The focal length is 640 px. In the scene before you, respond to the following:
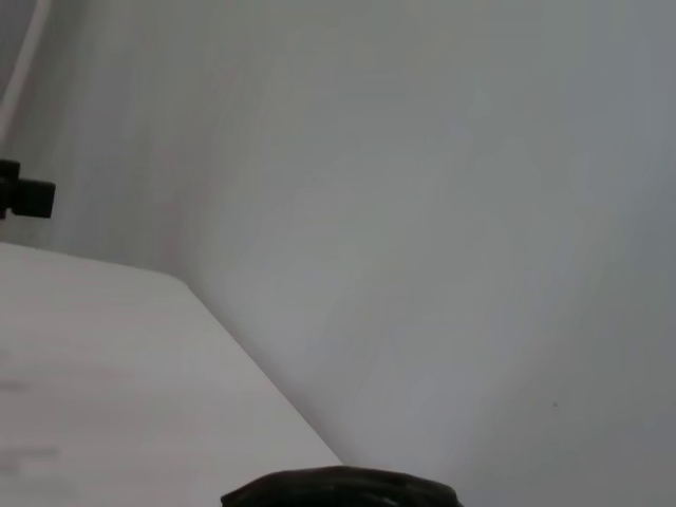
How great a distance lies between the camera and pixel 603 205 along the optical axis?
0.44m

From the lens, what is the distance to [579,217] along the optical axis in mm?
451

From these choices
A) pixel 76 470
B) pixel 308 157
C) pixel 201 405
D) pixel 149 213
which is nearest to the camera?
pixel 76 470

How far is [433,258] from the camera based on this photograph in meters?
0.53

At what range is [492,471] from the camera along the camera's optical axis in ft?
1.52

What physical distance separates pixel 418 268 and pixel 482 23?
0.21 meters

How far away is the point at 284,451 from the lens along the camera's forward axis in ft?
1.66

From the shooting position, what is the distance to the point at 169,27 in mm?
858

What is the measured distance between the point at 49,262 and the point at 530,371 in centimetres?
45.3

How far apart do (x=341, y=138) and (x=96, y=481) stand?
37.3 cm

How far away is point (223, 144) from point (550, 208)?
1.352 ft

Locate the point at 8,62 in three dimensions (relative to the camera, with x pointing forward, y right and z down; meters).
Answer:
(1.068, -0.557, -0.319)

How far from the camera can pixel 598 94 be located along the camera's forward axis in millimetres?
455

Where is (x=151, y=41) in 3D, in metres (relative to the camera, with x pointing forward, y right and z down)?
(0.886, -0.266, -0.293)

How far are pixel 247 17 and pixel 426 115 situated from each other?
0.31 m

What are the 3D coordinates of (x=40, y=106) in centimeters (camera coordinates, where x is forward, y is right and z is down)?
(110.9, -52.3, -25.6)

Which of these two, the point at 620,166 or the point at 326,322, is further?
the point at 326,322

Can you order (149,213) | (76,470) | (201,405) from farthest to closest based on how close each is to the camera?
(149,213) → (201,405) → (76,470)

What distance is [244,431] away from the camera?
0.50m

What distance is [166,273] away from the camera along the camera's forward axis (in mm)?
782

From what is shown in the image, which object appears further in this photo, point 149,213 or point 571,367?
point 149,213

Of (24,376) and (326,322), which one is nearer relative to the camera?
(24,376)

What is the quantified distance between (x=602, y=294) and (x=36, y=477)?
36.3cm
